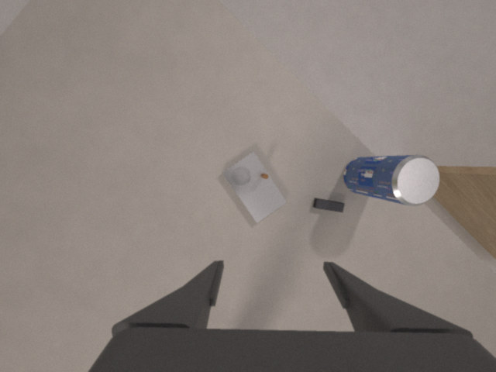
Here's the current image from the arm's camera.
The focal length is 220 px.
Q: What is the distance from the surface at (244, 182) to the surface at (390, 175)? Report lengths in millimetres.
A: 208 millimetres
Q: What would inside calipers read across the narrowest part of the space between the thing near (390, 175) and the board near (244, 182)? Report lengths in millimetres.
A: 111 millimetres
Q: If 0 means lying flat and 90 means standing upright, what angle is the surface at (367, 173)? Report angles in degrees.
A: 90 degrees
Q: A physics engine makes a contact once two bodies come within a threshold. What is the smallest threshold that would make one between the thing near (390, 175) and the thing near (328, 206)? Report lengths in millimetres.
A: 25 millimetres
